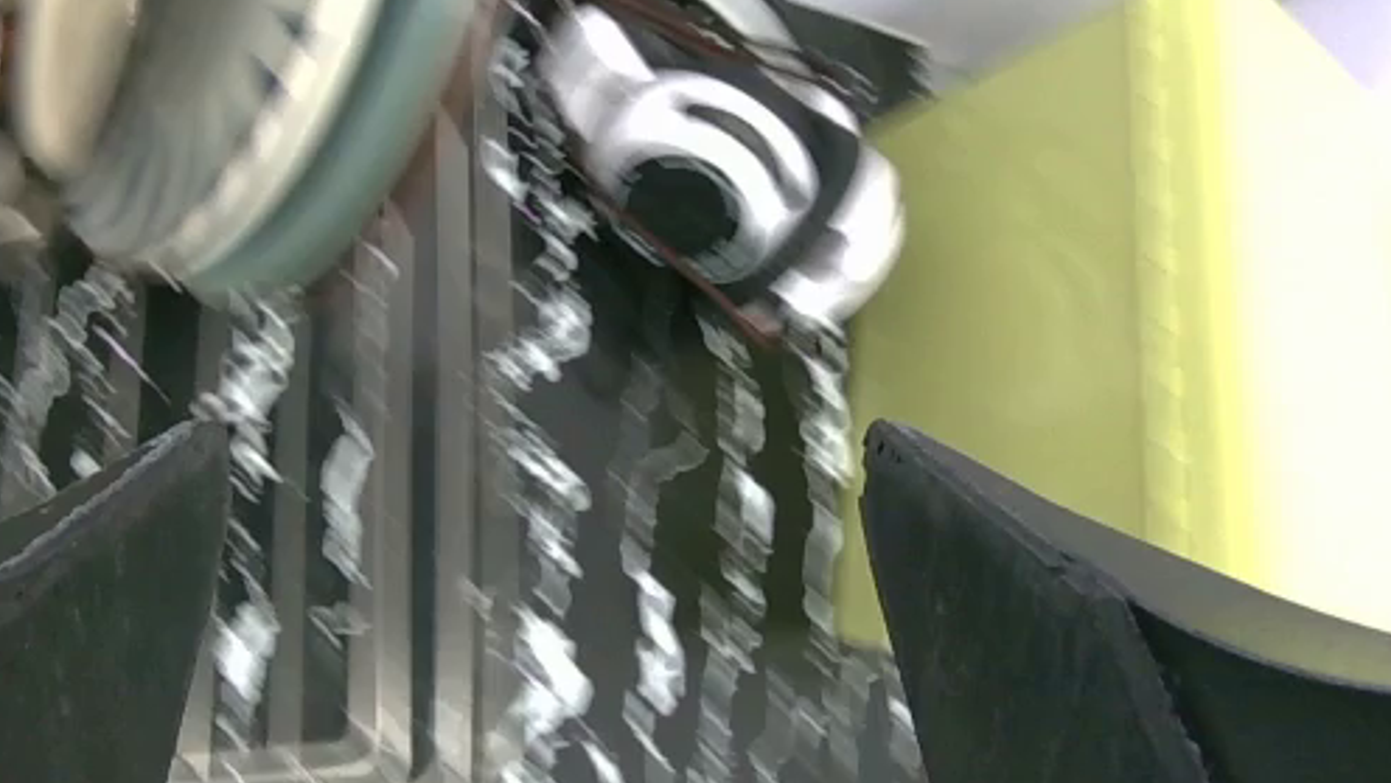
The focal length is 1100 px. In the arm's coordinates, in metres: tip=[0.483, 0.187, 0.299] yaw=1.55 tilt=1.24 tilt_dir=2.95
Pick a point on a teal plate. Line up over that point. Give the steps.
Teal plate: pixel (321, 223)
Going straight down, the gripper lands at: (198, 595)
Error right in the image: about -0.001 m
Error up in the image: about 0.085 m
Image right, in the arm's axes = (cos(yaw), sin(yaw)) = (cos(1.55), sin(1.55)) = (0.021, 1.000)
Image up, in the arm's axes = (-sin(yaw), cos(yaw)) = (-1.000, 0.021)
Move = error right * image right + error up * image up = -0.001 * (0.021, 1.000) + 0.085 * (-1.000, 0.021) = (-0.085, 0.001) m
Target = tip + move = (0.483, 0.187) + (-0.085, 0.001) = (0.398, 0.188) m
Length of the move = sqrt((-0.085)^2 + 0.001^2) = 0.085 m
Lined up before moving (within 0.02 m)? 0.085 >= 0.02, so no
